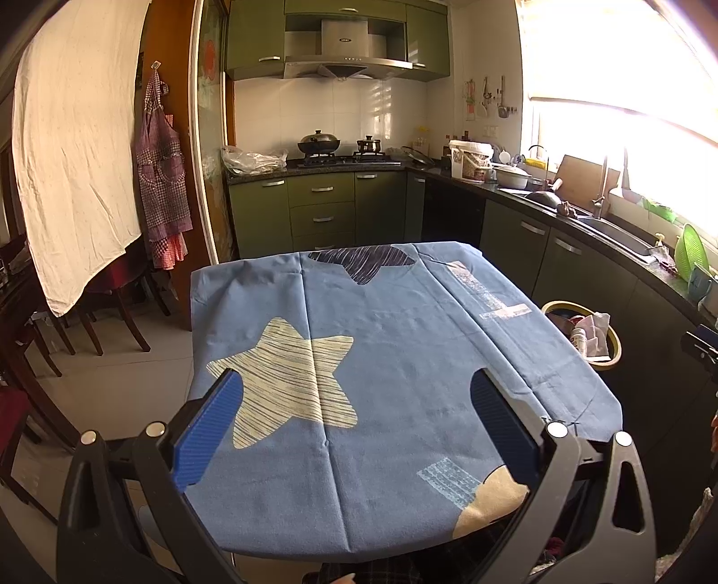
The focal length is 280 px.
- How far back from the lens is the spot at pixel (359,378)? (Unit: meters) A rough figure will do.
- 0.34 meters
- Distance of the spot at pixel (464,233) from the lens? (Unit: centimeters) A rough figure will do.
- 138 centimeters
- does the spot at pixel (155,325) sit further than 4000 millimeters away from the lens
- No
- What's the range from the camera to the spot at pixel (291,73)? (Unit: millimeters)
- 1612 millimeters
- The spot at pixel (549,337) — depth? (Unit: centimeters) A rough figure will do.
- 38 centimeters
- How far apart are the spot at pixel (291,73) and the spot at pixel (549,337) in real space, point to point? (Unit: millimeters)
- 2349 millimeters
